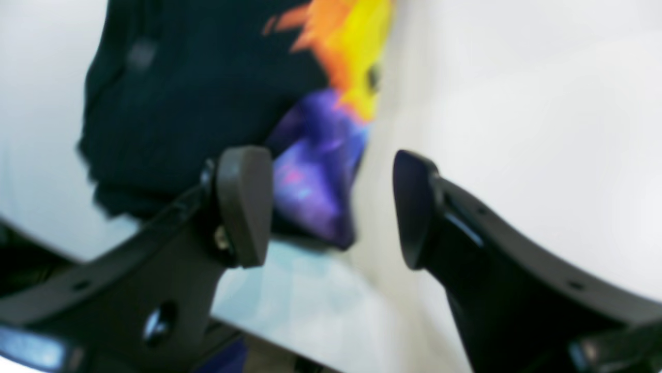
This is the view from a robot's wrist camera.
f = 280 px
Q1. What's the depth to pixel [514, 145] (millimetres)?
A1. Depth: 167 mm.

Q2. Which would the camera see as farther away: pixel [87, 276] or pixel [389, 176]?
A2. I think pixel [389, 176].

Q3. In this picture, how far from the camera is pixel [465, 97] (millimetres)?
A3. Depth: 177 mm.

Q4. Pick the nearer of pixel [500, 314] and pixel [302, 310].
A4. It looks like pixel [500, 314] is nearer.

Q5. Pixel [572, 196] is how far from the camera (millimetres)?
A5. It's about 157 mm away.

